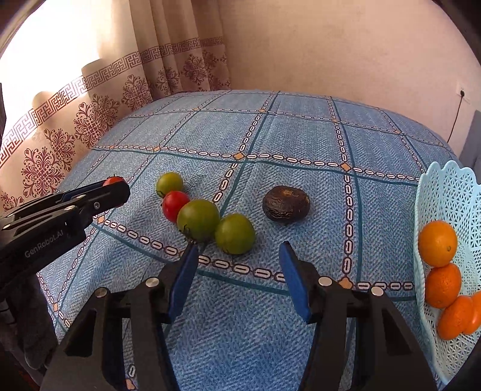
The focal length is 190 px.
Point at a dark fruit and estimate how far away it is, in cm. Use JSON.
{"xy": [284, 204], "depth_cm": 13.6}
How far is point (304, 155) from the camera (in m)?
0.205
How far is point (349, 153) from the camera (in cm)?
19.5
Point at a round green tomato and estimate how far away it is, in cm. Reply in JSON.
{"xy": [234, 232], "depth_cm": 12.8}
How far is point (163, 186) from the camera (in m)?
0.172
